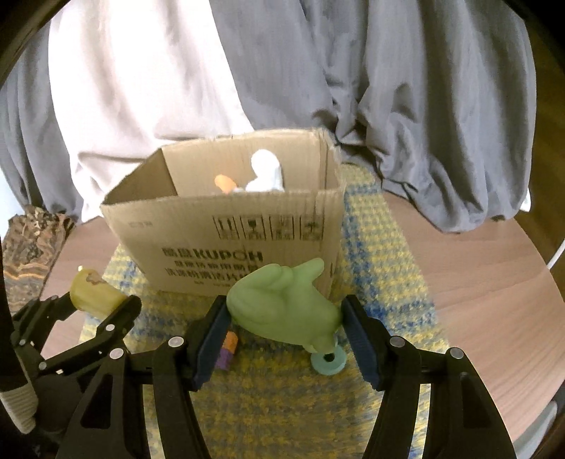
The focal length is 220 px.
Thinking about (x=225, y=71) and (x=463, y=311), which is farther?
(x=225, y=71)

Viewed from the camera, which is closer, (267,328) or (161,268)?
(267,328)

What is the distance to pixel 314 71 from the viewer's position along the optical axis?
0.280 metres

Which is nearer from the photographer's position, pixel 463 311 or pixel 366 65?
pixel 463 311

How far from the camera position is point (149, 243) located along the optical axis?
18.6cm

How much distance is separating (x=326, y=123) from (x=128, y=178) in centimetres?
36.5

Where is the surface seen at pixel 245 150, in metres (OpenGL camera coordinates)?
(-0.049, 0.117, -0.259)

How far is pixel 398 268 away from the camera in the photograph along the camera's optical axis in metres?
0.263

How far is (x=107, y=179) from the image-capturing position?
351 millimetres

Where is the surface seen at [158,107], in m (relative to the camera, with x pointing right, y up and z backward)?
(-0.245, 0.262, -0.312)

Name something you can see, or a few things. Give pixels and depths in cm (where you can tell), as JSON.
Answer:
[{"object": "open cardboard box", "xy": [226, 244], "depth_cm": 17.5}, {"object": "round wooden table", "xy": [494, 282]}, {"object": "yellow-and-blue woven mat", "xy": [381, 268], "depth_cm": 26.7}, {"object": "green hand-shaped toy", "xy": [283, 304], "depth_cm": 9.4}, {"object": "small orange-and-purple block", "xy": [228, 350], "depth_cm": 19.2}, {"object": "teal ring", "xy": [327, 361]}]

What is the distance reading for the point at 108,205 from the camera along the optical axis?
155mm

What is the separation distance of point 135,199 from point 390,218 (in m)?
0.378

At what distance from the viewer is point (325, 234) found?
159 mm

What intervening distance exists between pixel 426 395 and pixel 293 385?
5.57 inches

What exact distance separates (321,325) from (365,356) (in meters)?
0.027

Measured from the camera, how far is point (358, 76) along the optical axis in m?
0.312

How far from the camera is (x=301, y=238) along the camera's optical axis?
0.539 ft
